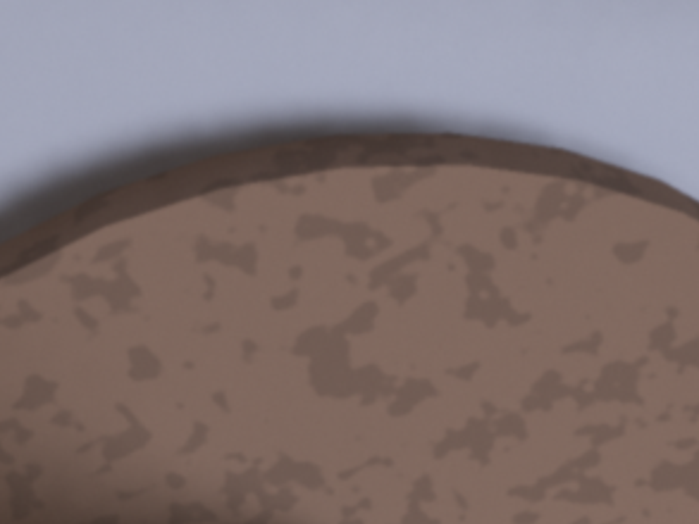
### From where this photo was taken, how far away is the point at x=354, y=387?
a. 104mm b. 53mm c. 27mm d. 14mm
a

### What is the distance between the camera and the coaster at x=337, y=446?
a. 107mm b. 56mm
a

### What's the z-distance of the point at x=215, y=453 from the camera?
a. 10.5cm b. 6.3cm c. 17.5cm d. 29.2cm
a

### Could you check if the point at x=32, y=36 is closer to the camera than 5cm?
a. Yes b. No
b

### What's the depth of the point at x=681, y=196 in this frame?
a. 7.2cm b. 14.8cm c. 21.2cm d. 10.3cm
d

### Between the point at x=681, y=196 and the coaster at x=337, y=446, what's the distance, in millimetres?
29mm.

